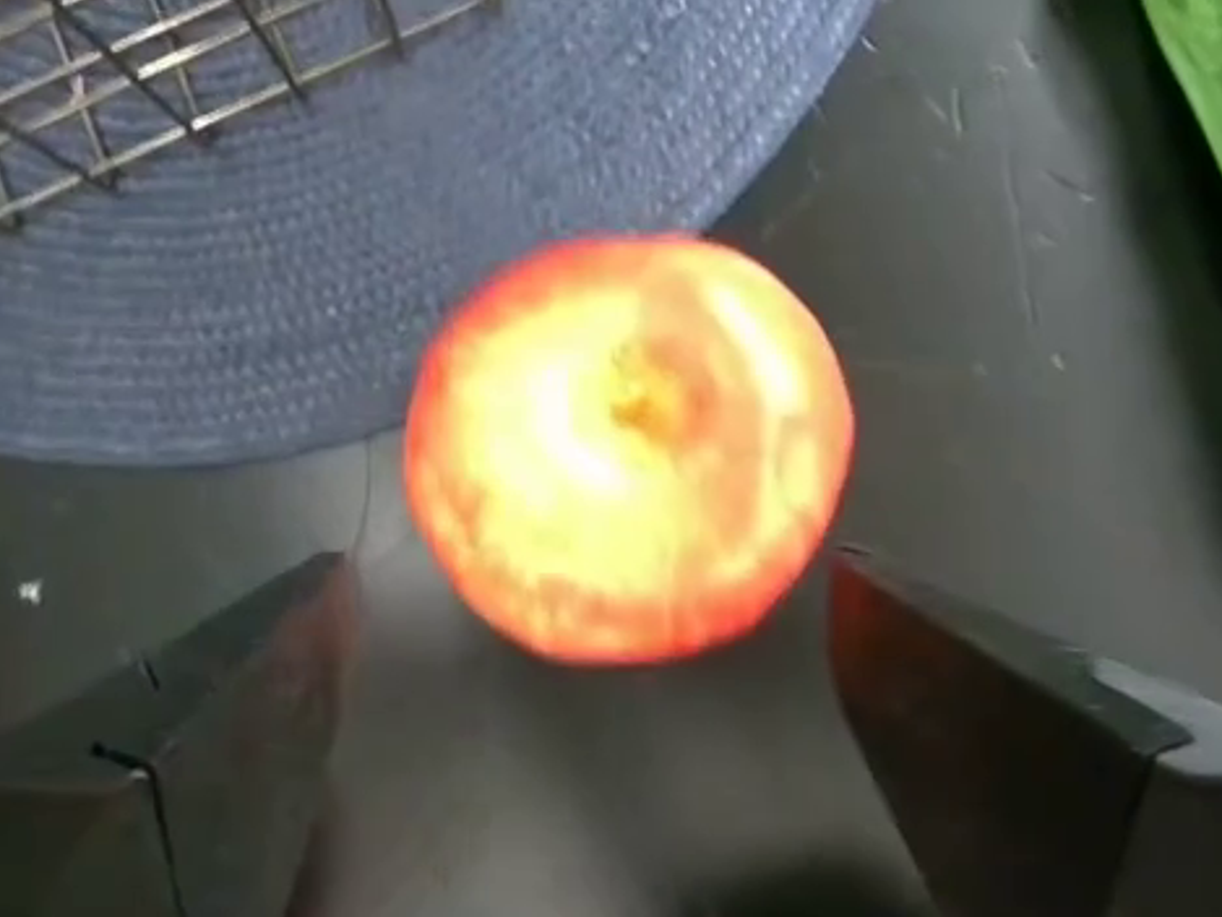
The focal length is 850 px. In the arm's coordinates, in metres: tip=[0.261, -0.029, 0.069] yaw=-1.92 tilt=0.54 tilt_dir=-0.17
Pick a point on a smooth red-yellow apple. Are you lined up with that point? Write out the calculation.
Smooth red-yellow apple: at (629, 444)
Going straight down, the gripper lands at: (607, 598)
Gap right in the picture ≈ 0.003 m
Gap up in the picture ≈ 0.023 m
Picture right, in the arm's axes = (cos(yaw), sin(yaw)) = (cos(-1.92), sin(-1.92)) = (-0.342, -0.940)
Picture up, in the arm's axes = (-sin(yaw), cos(yaw)) = (0.940, -0.342)
Move = gap right × picture right + gap up × picture up = 0.003 × (-0.342, -0.940) + 0.023 × (0.940, -0.342) = (0.021, -0.011) m
New position = tip + move = (0.261, -0.029) + (0.021, -0.011) = (0.282, -0.040) m
Distance to move = √(0.021² + (-0.011)²) = 0.024 m
Lined up (within 0.02 m)? 0.024 ≥ 0.02, so no
